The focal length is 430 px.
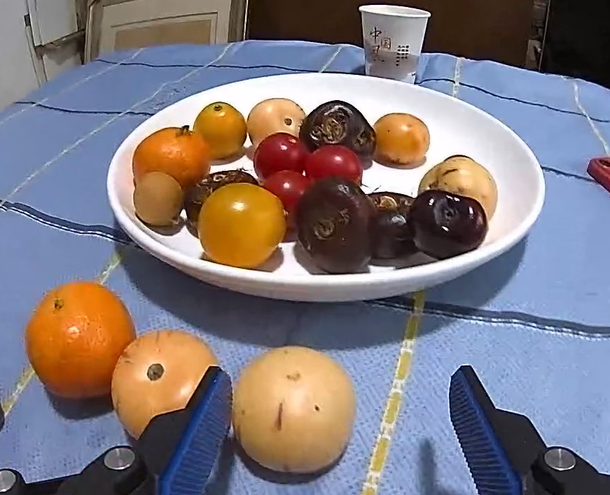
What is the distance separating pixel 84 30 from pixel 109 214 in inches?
59.53

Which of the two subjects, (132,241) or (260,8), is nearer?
(132,241)

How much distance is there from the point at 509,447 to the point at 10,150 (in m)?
0.46

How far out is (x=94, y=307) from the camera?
147 millimetres

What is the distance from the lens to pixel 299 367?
0.13 metres

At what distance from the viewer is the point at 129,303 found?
0.647 feet

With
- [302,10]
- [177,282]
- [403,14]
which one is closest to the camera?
[177,282]

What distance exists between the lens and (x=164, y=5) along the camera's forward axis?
119.5cm

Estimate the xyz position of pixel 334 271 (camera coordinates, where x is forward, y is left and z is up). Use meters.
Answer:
(0.185, -0.013, -0.010)

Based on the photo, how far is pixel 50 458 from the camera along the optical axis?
134mm

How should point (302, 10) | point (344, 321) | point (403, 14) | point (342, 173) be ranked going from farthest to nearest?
point (302, 10)
point (403, 14)
point (342, 173)
point (344, 321)

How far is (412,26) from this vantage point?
1.235 feet

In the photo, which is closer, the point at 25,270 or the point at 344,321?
the point at 344,321

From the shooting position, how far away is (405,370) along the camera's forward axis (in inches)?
6.52

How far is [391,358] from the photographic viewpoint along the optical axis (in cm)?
17.0

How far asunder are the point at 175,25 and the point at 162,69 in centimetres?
87.3

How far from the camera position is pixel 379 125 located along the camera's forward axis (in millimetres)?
273

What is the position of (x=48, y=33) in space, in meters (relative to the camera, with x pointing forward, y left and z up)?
(1.192, 0.920, 0.755)

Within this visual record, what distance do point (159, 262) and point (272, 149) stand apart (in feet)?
0.29

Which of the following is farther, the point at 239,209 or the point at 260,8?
the point at 260,8

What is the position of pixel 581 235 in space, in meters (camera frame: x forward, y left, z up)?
(0.229, -0.171, 0.009)

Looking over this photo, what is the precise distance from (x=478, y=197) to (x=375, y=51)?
10.76 inches

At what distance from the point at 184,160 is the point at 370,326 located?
132 mm
